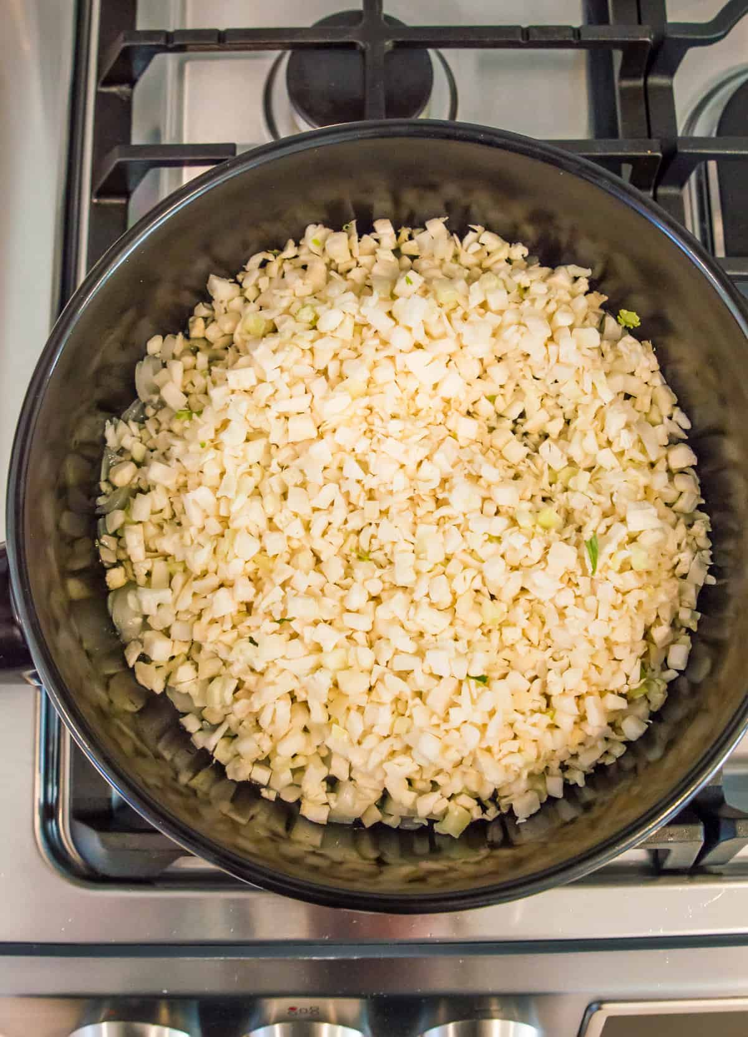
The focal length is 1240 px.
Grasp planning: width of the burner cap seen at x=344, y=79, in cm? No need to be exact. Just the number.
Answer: 7
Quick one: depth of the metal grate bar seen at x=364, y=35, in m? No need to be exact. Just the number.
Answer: 0.57
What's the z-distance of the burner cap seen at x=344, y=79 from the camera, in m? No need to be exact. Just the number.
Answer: 0.60
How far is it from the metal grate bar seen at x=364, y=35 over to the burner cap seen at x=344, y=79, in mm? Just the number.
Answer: 32
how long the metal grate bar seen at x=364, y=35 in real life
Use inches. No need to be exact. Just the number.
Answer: 10
